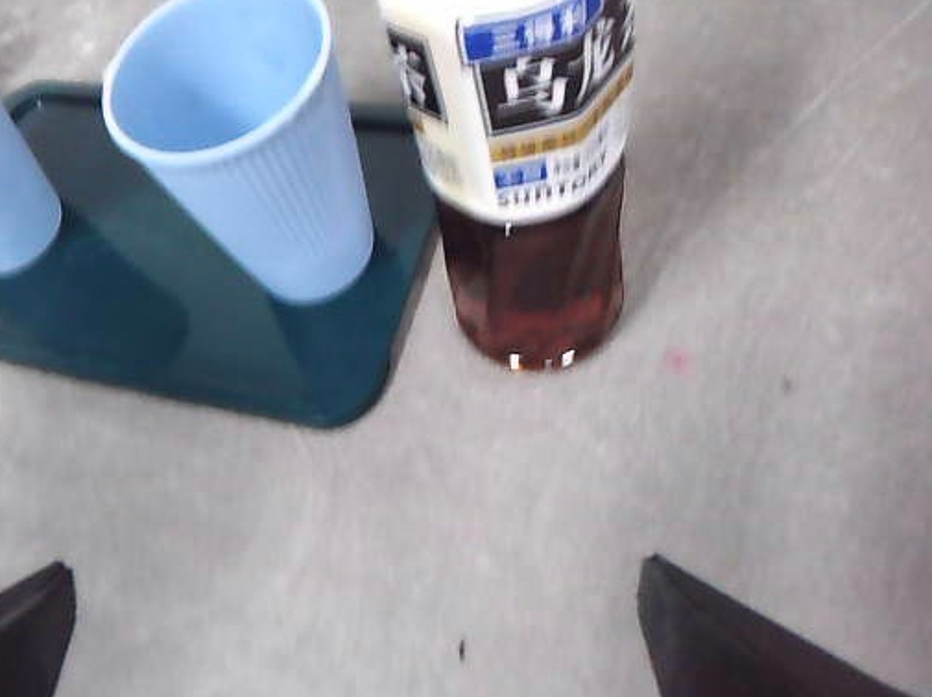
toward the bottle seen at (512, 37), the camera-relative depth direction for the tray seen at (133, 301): closer
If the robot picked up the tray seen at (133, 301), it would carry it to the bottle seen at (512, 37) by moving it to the right in the frame.
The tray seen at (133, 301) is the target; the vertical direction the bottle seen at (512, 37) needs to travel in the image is down.
